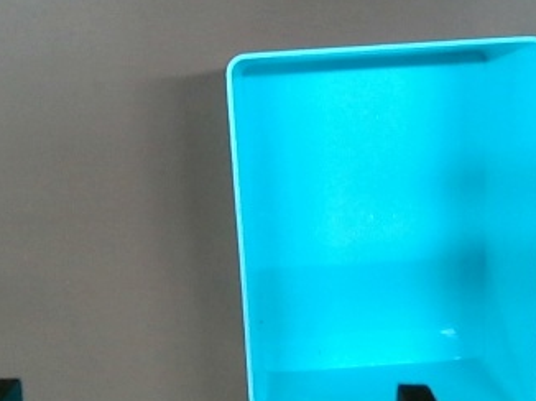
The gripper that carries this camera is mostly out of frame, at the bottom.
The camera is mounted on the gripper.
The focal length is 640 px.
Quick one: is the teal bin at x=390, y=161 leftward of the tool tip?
no
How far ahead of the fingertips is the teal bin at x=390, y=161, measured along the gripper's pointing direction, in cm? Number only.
42.8
